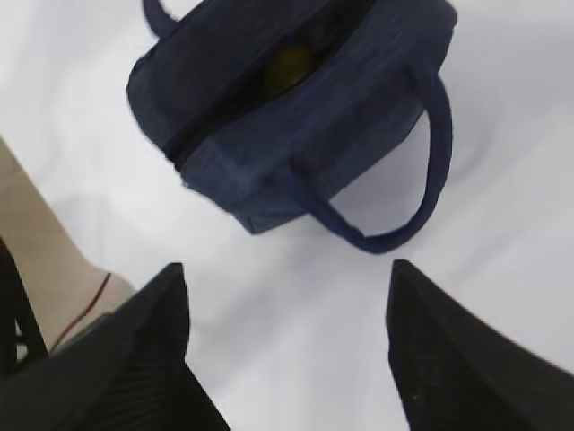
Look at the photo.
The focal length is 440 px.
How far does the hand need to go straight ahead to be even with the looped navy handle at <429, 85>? 7.2 in
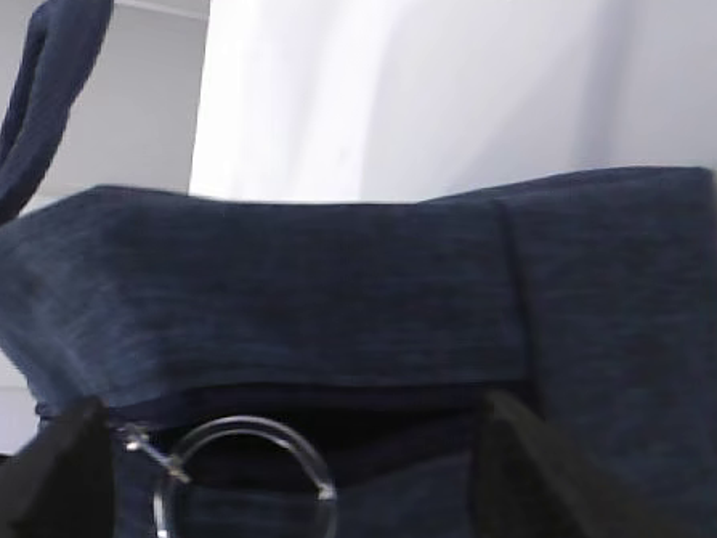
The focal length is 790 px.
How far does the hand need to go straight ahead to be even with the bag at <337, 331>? 1.4 in
